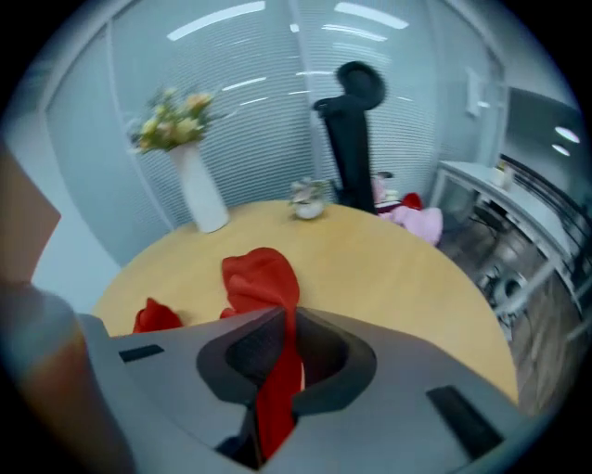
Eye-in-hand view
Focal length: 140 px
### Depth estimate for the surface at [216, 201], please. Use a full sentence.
The distance between the lens and the surface at [216, 201] is 34.3cm.

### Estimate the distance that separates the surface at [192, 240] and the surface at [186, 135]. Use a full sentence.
From the surface at [192, 240] to the surface at [186, 135] it is 27.4cm.

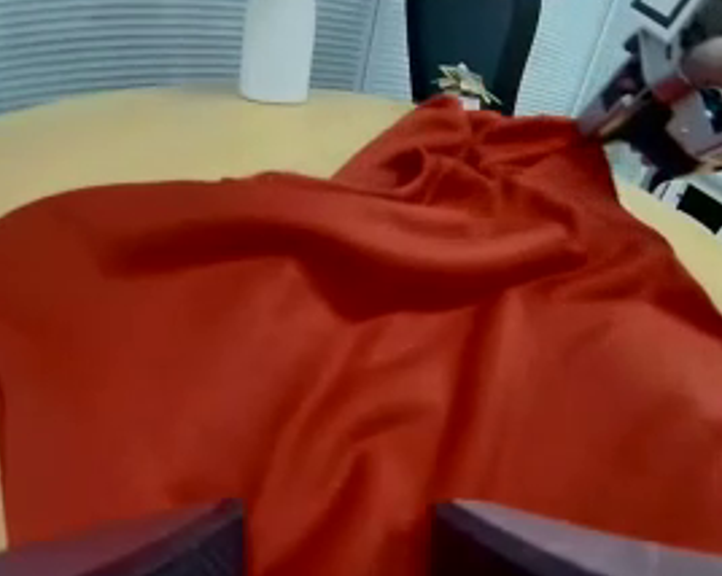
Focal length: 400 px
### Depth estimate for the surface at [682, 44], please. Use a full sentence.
The distance between the lens and the surface at [682, 44] is 22.9cm.

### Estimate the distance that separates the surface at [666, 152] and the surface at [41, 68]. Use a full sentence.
From the surface at [666, 152] to the surface at [41, 68] it is 106.1cm.

